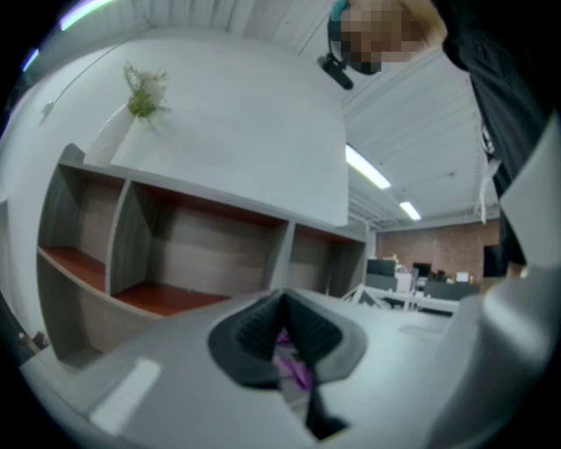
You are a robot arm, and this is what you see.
Distance of the surface at (344, 122) from the lens?
Roughly 133.0 cm from the viewpoint.
Work out which of the surface at (368, 130) and the surface at (269, 152) is closer to the camera.
Closer: the surface at (269, 152)
Straight-line distance, the surface at (269, 152) to the surface at (401, 232)?
Estimated: 551.1 cm.
What distance is the surface at (195, 256) from the camera at?
About 28.6 cm from the camera.
Quick one: depth of the surface at (401, 232)?
Around 374.9 cm.
depth from camera for the surface at (279, 268)
Looks like 24.5 cm.
From where this photo was taken, how far away is the surface at (176, 217)?
Roughly 27.6 cm from the viewpoint.
Report the point-to-point distance between the surface at (279, 268) and the surface at (176, 217).
The distance is about 27.5 cm.
